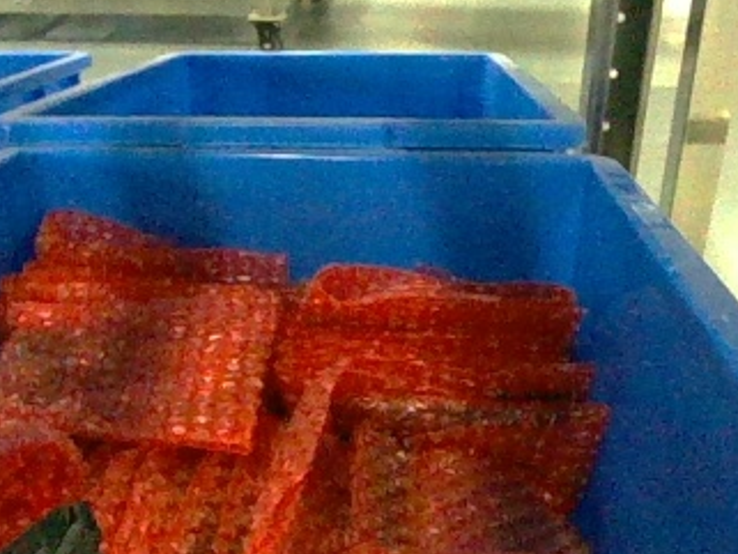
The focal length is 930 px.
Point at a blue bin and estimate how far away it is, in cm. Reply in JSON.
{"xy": [240, 86], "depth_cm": 95.6}
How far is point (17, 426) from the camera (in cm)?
35.7
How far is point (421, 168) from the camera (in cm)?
51.5
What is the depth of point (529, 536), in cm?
38.2
